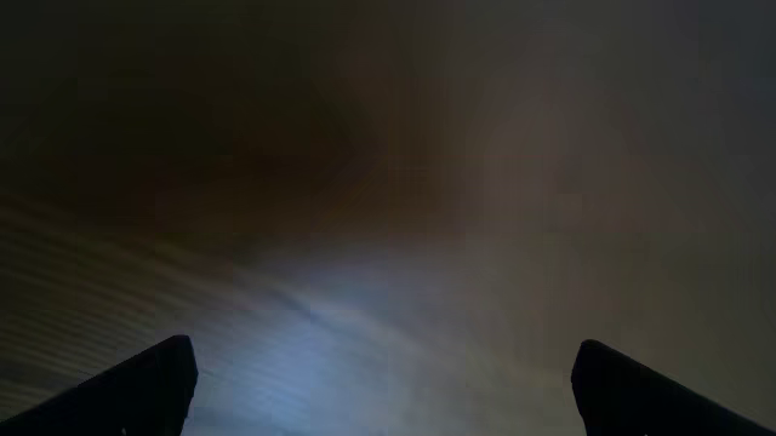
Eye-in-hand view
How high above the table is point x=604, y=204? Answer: 0.0 cm
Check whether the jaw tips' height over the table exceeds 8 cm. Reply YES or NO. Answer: YES
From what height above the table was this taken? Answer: 21.5 cm
